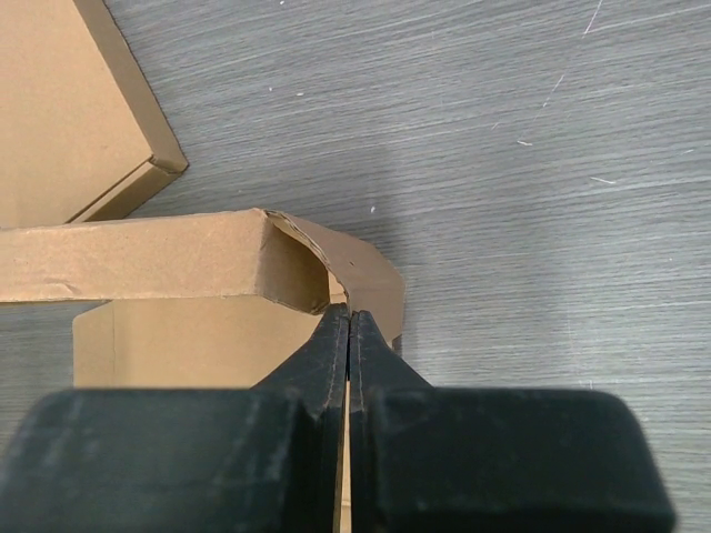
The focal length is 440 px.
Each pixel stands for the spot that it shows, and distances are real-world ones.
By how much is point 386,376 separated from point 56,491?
6.3 cm

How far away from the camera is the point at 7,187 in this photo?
30.2 centimetres

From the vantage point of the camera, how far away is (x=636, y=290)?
234 millimetres

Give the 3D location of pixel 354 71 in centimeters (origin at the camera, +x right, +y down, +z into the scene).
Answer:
(-0.1, -12.3, 27.3)

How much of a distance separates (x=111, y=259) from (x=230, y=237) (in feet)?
0.143

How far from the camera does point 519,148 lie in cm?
24.9

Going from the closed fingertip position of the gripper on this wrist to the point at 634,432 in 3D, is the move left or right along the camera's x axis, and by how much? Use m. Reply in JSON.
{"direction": "right", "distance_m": 0.024}

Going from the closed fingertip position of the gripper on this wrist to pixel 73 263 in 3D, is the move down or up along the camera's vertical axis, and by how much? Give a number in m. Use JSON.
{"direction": "up", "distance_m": 0.019}

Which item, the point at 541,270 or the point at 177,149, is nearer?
the point at 541,270

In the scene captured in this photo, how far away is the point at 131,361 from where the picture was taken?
12.03 inches

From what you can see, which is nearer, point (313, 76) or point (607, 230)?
point (607, 230)

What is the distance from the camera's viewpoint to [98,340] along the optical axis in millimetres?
315

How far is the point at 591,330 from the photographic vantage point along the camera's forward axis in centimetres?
23.9

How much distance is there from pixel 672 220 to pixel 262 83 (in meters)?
0.258

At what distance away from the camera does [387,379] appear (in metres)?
0.086

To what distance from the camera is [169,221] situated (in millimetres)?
143

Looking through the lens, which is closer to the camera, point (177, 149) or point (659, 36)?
point (659, 36)

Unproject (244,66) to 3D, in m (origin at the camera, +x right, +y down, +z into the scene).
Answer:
(-0.076, -0.135, 0.292)

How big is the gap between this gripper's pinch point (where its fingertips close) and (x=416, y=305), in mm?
120

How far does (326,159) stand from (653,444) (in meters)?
0.248

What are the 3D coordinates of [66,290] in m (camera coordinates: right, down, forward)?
(-0.099, 0.008, 0.147)

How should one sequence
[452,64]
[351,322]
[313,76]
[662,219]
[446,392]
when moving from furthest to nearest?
1. [313,76]
2. [452,64]
3. [662,219]
4. [351,322]
5. [446,392]

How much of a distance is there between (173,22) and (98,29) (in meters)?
0.049

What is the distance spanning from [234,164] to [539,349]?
8.82 inches

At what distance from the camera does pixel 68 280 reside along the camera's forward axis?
0.147m

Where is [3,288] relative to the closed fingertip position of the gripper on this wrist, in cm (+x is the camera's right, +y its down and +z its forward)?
(-12.3, -1.0, 0.4)

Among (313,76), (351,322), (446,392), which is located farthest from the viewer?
(313,76)
